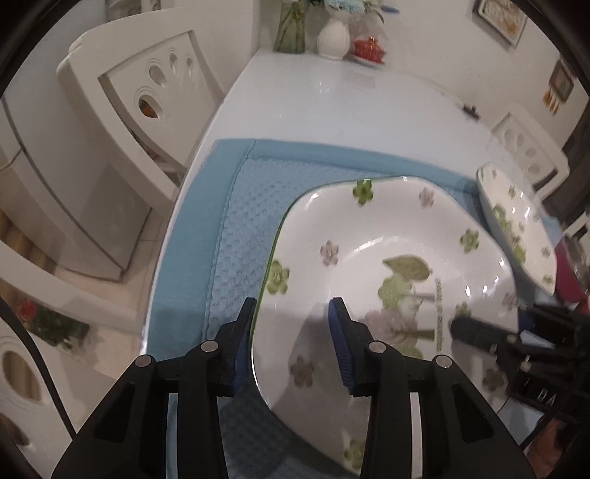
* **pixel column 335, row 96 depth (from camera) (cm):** 28.1
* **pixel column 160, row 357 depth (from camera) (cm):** 9.3
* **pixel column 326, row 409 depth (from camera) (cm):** 8.7
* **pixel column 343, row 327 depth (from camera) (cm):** 8.9
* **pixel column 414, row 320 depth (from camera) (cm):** 11.6
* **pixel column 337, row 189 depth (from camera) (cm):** 12.9
